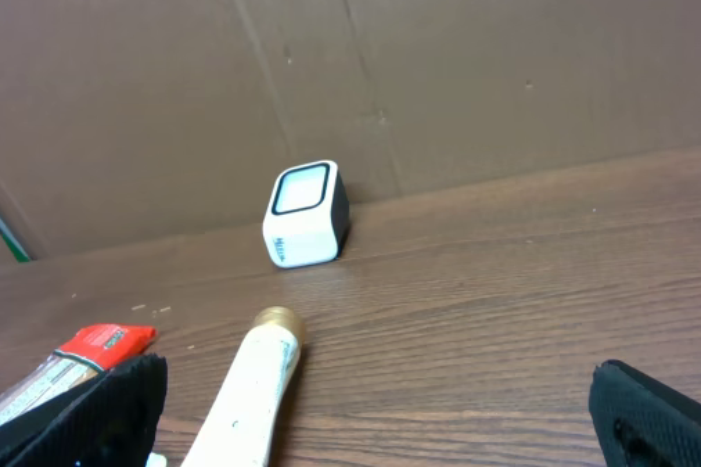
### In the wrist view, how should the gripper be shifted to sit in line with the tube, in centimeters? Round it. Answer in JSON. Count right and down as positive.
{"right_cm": -9, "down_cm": 18}

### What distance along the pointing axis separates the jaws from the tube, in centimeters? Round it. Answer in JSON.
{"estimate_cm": 17}

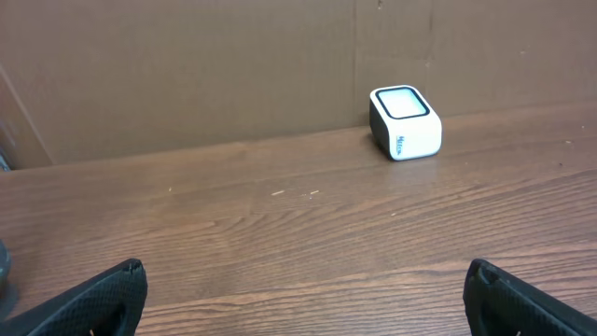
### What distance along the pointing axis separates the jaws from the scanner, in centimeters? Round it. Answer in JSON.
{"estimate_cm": 39}

